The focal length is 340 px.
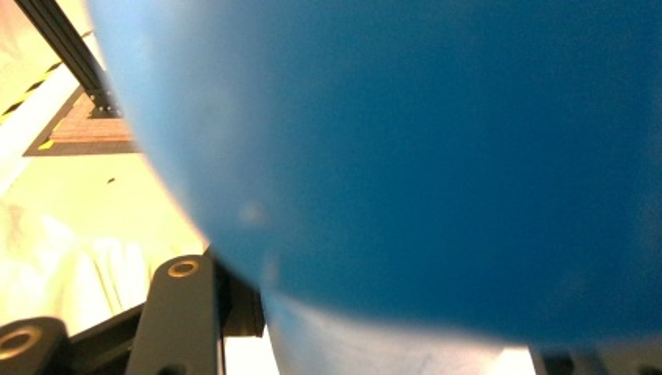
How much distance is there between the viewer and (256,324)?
0.080 m

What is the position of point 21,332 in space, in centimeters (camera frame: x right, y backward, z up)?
(-5.1, -5.6, -2.4)

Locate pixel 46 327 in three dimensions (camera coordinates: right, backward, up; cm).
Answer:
(-4.8, -5.7, -2.4)

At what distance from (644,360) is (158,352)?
74 mm

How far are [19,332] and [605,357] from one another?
95mm

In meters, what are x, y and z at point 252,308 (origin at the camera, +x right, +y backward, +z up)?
(-0.018, -0.079, -0.028)

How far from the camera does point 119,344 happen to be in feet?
0.213

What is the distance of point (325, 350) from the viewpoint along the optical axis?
7.9 cm

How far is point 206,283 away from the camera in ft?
0.226

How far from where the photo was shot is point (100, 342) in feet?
0.207

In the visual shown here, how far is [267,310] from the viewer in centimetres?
8.1

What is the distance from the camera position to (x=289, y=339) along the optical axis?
0.083 metres

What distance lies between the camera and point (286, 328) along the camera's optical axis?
0.266ft

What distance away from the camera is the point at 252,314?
0.079m
